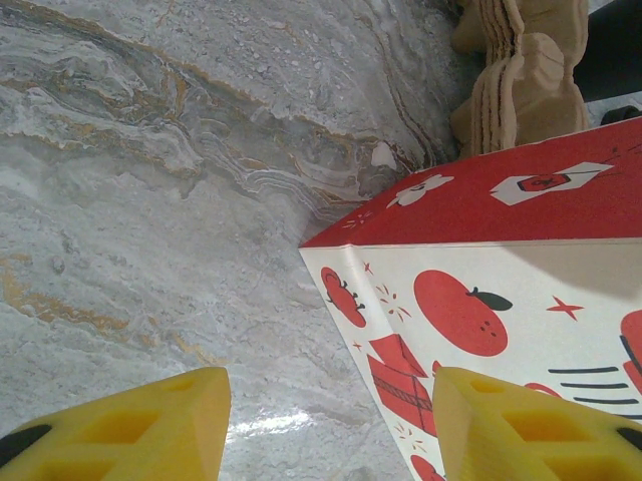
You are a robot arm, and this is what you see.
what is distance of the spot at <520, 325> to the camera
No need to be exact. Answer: 127 millimetres
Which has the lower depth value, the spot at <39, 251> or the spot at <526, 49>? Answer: the spot at <39, 251>
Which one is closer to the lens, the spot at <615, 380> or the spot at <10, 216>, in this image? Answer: the spot at <615, 380>
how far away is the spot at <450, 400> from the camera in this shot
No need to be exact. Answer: 81 millimetres
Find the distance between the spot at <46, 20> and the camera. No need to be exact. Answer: 171 millimetres
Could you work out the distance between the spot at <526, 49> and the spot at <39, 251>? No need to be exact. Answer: 301 millimetres
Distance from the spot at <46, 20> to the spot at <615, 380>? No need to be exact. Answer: 252 millimetres
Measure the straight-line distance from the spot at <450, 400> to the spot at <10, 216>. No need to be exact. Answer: 182 millimetres
